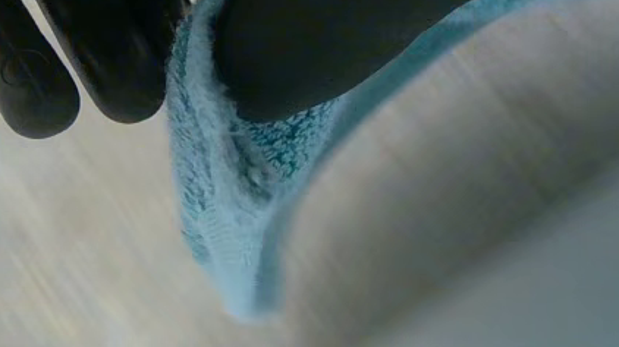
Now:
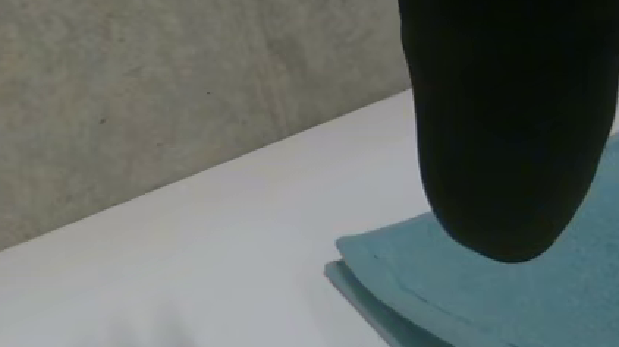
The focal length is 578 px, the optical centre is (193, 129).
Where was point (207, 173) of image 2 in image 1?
[483, 280]
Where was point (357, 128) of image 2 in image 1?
out of view
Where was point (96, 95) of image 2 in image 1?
[320, 219]
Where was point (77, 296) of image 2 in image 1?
out of view
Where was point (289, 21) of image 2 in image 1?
[523, 67]
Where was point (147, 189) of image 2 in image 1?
[411, 317]
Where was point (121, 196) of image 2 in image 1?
[381, 333]
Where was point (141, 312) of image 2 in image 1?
out of view
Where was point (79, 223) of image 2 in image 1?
out of view
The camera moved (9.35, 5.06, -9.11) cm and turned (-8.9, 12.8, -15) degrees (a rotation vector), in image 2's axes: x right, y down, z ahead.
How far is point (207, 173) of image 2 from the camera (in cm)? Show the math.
In image 1: (483, 280)
Lens distortion: small
With the camera's turn undone = (483, 280) rotated by (8.9, -12.8, 15) degrees = (298, 227)
Shift in x = 298 − 207 = 91 px
Pixels from centre = 298 − 193 = 105 px
Depth = (focal length × move right − pixels from centre × move ahead) / shift = (578 × 9.35 − 105 × (-9.11)) / 91 = (5404.3 − (-956.55)) / 91 = 6360.85 / 91 = 69.9 cm
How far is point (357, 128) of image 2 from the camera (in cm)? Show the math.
In image 1: out of view, so can't triangulate
Estimated depth ≈ 67.2 cm
